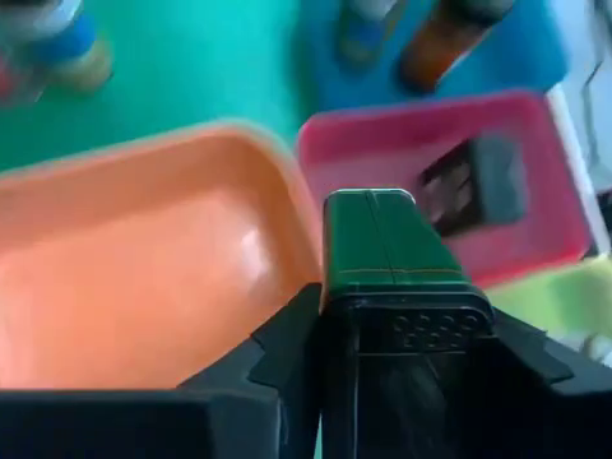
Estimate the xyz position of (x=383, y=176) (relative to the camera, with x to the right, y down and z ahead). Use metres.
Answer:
(0.062, -0.042, 0.324)

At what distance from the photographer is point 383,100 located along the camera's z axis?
34.0 centimetres

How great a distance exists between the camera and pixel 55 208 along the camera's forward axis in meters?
0.241

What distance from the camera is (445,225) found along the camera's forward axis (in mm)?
290

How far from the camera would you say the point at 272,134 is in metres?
0.320

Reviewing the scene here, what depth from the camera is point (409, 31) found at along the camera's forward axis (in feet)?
1.174

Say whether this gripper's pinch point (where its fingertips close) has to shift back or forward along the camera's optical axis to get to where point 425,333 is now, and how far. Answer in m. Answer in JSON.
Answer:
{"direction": "back", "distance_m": 0.036}

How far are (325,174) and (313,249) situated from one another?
0.095 m

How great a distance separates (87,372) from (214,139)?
0.169 meters

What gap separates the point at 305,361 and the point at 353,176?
10.11 inches

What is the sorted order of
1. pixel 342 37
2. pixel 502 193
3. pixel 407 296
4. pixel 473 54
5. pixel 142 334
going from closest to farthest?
1. pixel 407 296
2. pixel 502 193
3. pixel 142 334
4. pixel 342 37
5. pixel 473 54

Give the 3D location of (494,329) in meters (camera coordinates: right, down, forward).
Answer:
(0.034, 0.018, 0.072)

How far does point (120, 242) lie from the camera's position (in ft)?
0.934

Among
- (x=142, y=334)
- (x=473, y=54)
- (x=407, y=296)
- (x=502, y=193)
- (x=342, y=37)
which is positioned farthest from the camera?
(x=473, y=54)

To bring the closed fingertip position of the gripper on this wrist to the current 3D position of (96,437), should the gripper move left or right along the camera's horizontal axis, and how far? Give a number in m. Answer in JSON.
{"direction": "left", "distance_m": 0.038}

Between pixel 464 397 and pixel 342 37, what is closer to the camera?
pixel 464 397

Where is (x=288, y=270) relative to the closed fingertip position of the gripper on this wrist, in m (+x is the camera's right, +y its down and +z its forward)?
(-0.031, 0.010, 0.182)

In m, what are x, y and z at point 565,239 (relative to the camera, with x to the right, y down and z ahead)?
(0.191, 0.007, 0.288)

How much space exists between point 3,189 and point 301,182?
0.143 m

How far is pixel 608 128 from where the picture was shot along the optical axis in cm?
146.2

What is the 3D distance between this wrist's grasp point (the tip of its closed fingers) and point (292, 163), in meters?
0.138

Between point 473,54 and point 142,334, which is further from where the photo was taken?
point 473,54

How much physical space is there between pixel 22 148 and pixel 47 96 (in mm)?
40

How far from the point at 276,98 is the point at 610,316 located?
0.301 m

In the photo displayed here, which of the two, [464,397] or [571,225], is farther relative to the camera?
[571,225]

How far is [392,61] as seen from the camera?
34.9 centimetres

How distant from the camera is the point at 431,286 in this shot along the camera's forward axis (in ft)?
0.239
